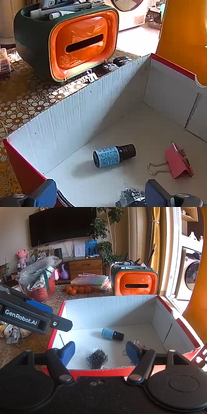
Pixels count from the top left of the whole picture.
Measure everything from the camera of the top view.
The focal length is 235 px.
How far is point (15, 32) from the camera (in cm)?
44.0
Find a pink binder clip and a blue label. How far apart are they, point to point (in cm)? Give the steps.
Pink binder clip: pixel (177, 162), depth ≈ 32.8 cm
Blue label: pixel (113, 156), depth ≈ 32.6 cm
Offset in the image plane ≈ 9.5 cm
Depth offset = 32.8 - 32.6 = 0.2 cm
Total distance = sqrt(offset in the image plane^2 + depth offset^2) = sqrt(9.5^2 + 0.2^2) = 9.5 cm
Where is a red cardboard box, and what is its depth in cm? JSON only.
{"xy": [73, 120], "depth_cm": 30.9}
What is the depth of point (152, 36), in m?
1.96
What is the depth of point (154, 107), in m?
0.43
